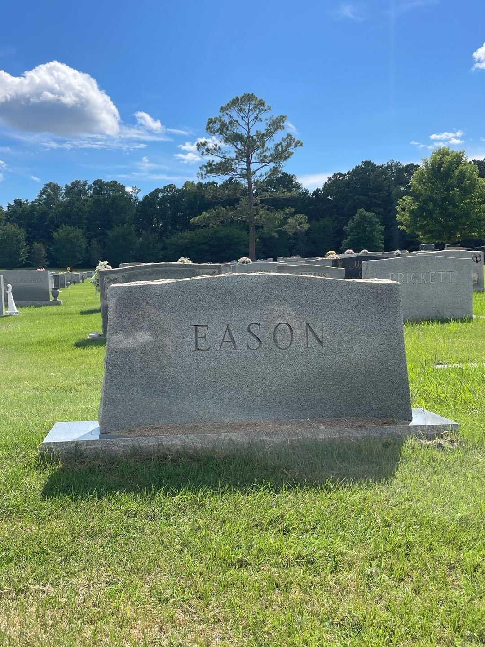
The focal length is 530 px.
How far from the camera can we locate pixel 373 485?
2832 millimetres

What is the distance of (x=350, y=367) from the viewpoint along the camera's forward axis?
3.64 metres

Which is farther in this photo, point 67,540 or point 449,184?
point 449,184

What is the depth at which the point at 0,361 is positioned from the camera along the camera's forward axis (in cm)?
784

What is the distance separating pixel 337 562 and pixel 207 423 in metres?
1.55

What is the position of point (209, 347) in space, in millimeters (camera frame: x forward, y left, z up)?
(3535, 221, -156)

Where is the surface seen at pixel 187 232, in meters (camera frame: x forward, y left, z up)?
(63.06, 6.44, 10.73)

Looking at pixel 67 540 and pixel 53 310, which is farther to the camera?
pixel 53 310

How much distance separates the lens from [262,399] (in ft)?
11.8

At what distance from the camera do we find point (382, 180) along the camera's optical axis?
214ft

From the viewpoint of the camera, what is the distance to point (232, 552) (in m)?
2.24

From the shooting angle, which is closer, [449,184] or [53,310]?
[53,310]

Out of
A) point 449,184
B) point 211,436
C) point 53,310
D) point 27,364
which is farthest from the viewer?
point 449,184

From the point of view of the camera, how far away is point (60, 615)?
1.93 metres

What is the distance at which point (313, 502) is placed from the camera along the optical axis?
104 inches

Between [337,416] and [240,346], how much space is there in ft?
2.71

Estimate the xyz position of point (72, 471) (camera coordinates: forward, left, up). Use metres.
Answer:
(3.10, 0.99, -0.86)

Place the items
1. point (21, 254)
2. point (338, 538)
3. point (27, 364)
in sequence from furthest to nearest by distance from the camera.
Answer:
point (21, 254) > point (27, 364) > point (338, 538)

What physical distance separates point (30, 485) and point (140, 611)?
4.28ft

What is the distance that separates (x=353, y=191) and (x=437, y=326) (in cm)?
6065

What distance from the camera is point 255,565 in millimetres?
2168

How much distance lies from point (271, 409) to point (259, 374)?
25cm

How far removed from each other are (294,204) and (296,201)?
1.33 ft
